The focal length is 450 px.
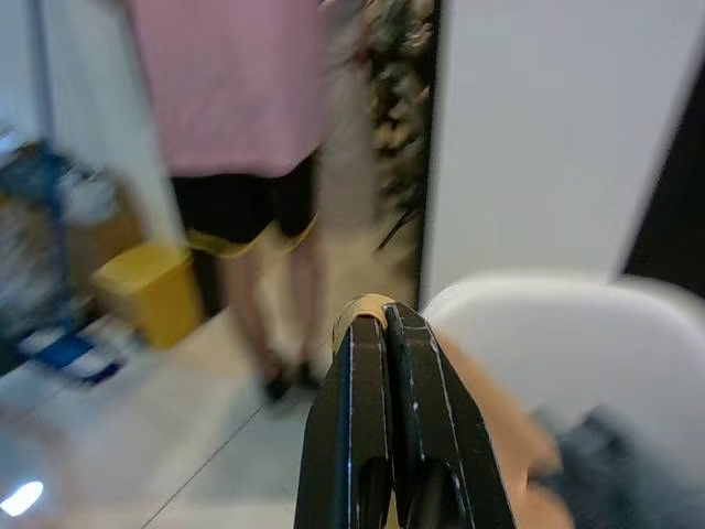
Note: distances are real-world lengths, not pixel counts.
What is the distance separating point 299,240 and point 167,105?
411 millimetres

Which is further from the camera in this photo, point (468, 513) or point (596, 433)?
point (596, 433)

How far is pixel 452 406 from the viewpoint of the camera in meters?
0.074

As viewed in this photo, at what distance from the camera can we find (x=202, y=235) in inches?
38.33

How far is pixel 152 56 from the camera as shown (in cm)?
83.9

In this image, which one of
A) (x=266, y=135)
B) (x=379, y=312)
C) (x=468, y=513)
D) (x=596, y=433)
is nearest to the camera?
(x=468, y=513)

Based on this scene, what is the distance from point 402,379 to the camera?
0.259 feet

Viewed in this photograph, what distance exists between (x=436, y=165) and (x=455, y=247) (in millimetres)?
163

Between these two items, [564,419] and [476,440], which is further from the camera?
[564,419]

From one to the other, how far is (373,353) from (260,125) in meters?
0.847

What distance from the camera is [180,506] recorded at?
3.272 ft

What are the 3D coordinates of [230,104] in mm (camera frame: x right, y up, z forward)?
(-236, 301, 850)

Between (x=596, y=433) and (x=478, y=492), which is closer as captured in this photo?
(x=478, y=492)

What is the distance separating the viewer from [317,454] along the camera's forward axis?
6.8 centimetres

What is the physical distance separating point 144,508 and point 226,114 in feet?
2.867

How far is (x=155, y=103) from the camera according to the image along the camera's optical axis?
870 millimetres

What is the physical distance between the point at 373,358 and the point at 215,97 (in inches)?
34.46

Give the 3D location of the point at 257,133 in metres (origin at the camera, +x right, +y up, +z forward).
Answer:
(-0.189, 0.249, 0.867)

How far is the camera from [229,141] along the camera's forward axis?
87.5cm

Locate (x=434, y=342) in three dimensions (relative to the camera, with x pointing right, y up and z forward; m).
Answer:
(0.016, -0.016, 0.088)

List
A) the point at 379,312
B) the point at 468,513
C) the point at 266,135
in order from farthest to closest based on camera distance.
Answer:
the point at 266,135
the point at 379,312
the point at 468,513

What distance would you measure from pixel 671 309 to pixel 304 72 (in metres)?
0.748

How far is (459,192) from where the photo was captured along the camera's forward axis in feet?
2.696
